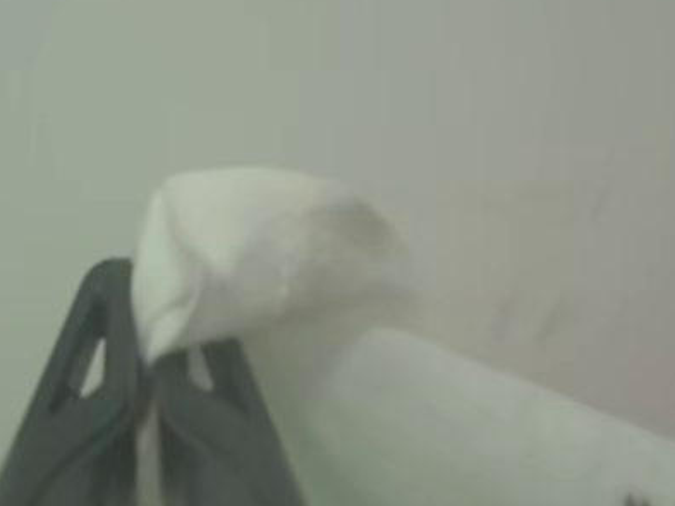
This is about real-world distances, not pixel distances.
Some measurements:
What is the distance between point (442,24) and point (473,335), measured point to point? No need to be exact.
7 cm.
What is the distance between point (584,330) and point (306,112), measured point to point? No need to be exact.
9 cm.
What is the distance between point (222,139) and point (595,131), measured point to point? No need to be exact.
9 cm.
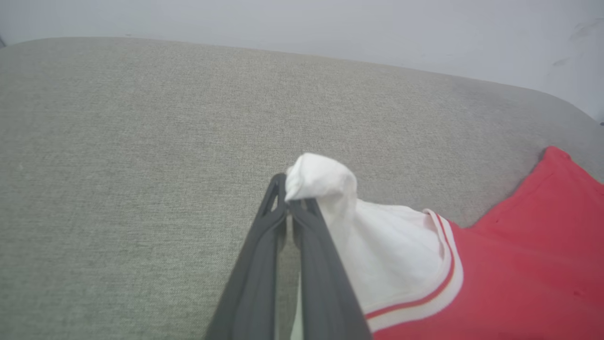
What is the distance between point (381,99) and point (207,183), measured point to point? No need to be exact.
23 cm.
What is the distance between point (122,170) and point (272,47), measured point to point? No need to be exact.
44 cm.
What is the distance between point (503,136) and point (79,25), measured point to point? No need to be exact.
77 cm.
